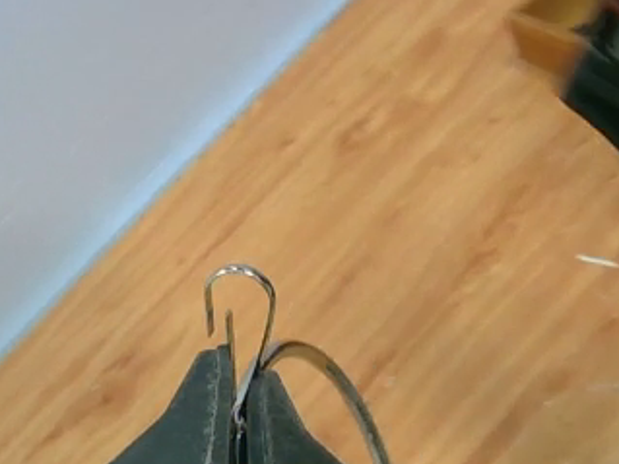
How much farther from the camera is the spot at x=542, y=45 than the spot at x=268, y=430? about 512 mm
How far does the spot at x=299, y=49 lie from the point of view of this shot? about 820 mm
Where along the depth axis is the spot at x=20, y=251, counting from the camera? about 728 mm
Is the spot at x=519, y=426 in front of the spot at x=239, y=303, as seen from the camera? yes
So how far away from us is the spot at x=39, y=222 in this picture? about 731 mm
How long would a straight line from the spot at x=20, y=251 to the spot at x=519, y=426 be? about 500 mm
